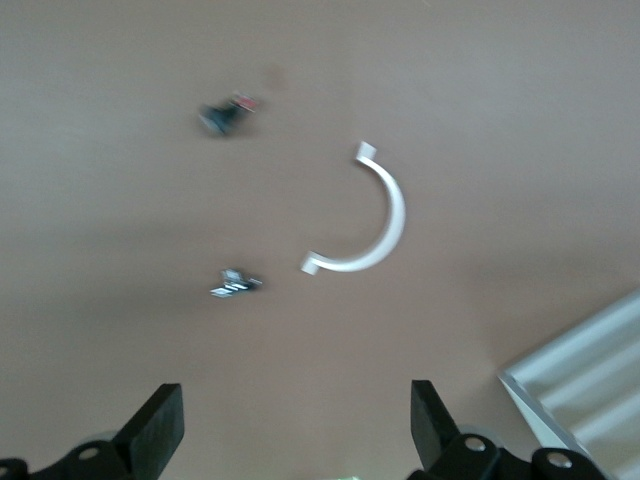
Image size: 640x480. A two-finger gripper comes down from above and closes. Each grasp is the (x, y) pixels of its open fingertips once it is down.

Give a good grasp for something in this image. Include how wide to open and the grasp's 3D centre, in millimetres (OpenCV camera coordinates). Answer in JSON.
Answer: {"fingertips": [[214, 98], [245, 124]], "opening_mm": 48, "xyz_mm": [-118, -168, 489]}

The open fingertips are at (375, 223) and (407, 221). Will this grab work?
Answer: Yes

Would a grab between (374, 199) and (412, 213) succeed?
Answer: Yes

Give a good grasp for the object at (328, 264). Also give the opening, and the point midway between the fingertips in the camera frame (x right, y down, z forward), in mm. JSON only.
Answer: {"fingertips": [[379, 223], [400, 233]], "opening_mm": 34, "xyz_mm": [95, -22, 549]}

